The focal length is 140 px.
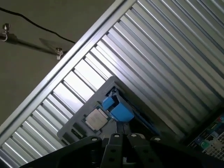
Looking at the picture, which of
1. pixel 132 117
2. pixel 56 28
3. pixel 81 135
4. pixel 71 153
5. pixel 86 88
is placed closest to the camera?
pixel 71 153

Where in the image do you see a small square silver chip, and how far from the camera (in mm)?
(96, 119), 318 mm

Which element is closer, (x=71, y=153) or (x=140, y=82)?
(x=71, y=153)

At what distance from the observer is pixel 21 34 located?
1123mm

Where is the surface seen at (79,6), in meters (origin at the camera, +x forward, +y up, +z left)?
(1.091, 0.609, 0.257)

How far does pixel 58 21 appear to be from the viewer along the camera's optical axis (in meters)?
1.10

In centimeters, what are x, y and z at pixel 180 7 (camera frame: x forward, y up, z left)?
(32.1, 17.9, -16.0)

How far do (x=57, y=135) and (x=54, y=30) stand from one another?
1.00m

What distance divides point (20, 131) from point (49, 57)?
0.87 metres

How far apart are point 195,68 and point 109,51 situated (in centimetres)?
20.7

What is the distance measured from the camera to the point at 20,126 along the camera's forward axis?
1.138 feet

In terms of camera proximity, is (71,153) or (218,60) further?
(218,60)

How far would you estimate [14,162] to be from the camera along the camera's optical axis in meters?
0.35

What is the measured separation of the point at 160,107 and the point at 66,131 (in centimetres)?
23.4

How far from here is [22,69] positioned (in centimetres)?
113.3

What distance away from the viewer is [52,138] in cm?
34.6

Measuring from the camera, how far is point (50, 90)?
1.105 feet

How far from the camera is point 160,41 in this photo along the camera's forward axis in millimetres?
325
